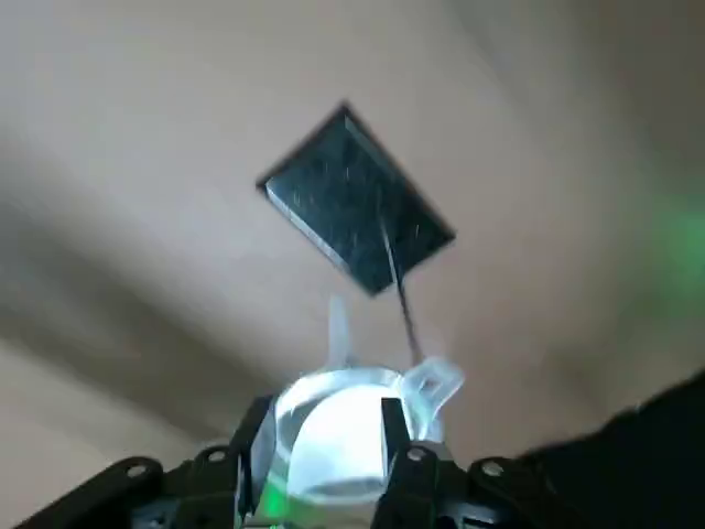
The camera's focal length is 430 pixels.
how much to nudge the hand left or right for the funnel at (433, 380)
right 43 mm
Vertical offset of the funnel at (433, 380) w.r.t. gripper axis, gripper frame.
up 1 mm
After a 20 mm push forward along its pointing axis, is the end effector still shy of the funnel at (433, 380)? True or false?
true
